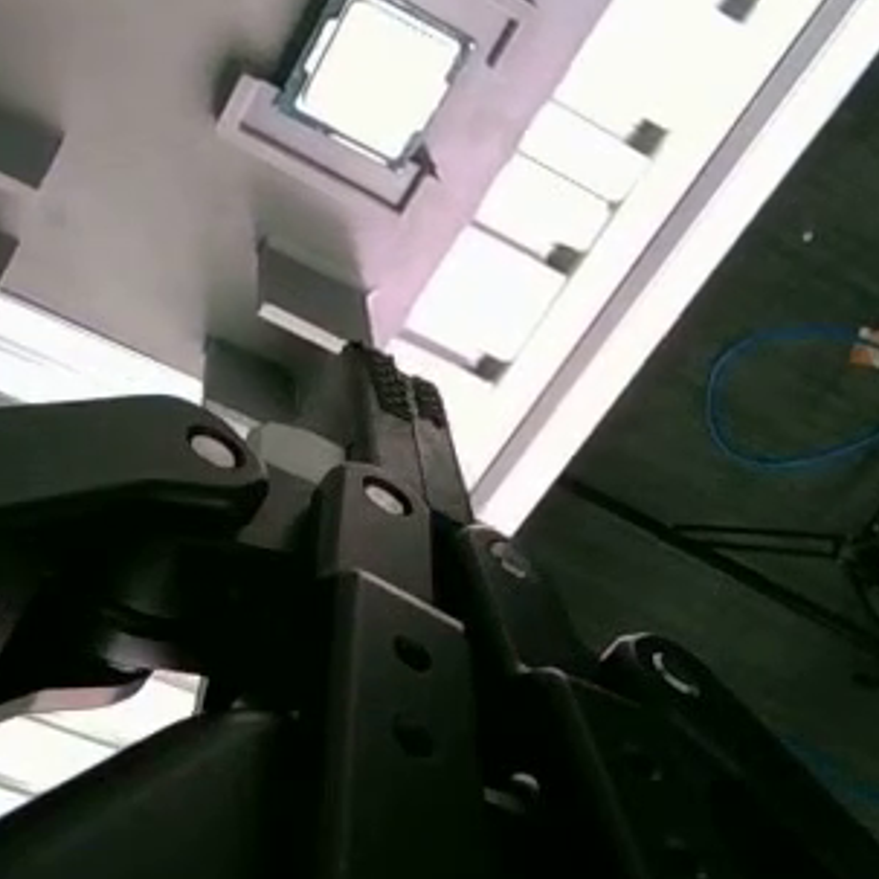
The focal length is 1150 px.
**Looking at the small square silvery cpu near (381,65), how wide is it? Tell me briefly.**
Probably around 3.5 cm.

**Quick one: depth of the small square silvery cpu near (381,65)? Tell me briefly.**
Approximately 28.3 cm.

